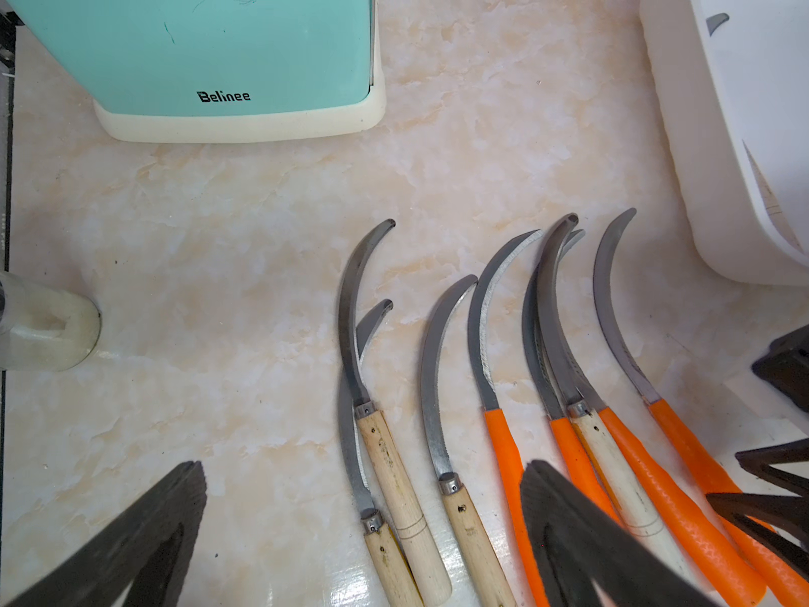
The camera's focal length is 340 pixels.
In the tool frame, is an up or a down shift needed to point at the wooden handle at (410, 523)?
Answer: Move the gripper down.
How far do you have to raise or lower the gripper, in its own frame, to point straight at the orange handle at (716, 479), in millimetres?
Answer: Move 155 millimetres down.
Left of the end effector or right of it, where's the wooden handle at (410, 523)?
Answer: Going by the photo, right.
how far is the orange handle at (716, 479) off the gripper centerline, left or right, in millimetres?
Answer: 279 millimetres to the right, roughly.
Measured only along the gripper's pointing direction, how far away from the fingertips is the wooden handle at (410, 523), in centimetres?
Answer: Around 8.6 centimetres to go.
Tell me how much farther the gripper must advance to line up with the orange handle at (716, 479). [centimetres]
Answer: Estimated 11.1 centimetres.
